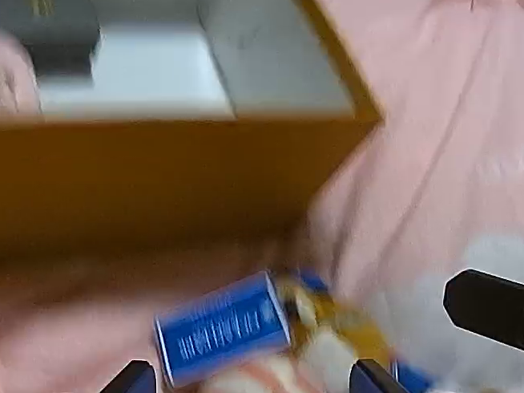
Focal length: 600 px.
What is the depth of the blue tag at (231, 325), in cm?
27.9
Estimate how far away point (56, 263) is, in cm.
29.3
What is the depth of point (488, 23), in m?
0.448
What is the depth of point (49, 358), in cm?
25.7
